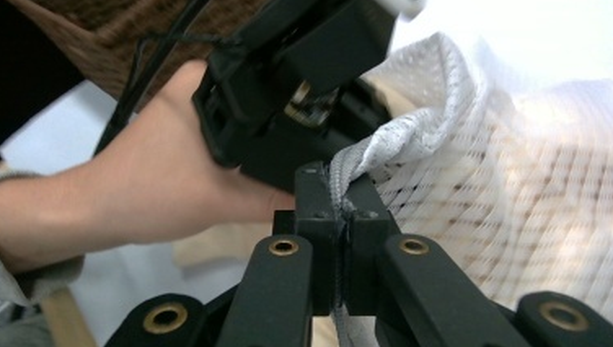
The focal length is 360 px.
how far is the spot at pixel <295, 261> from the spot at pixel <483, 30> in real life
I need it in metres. It's about 0.347 m.
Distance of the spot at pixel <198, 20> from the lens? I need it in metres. The camera is 0.312 m from the spot at pixel <198, 20>.
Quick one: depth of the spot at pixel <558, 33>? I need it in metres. Maybe 0.301 m.
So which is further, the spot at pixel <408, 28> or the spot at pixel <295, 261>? The spot at pixel <408, 28> is the farther one.
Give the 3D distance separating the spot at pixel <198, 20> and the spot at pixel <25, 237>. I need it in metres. About 0.220 m apart.
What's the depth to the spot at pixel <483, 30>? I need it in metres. Approximately 0.331 m.
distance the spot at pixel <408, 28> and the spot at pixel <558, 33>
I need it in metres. ~0.130 m
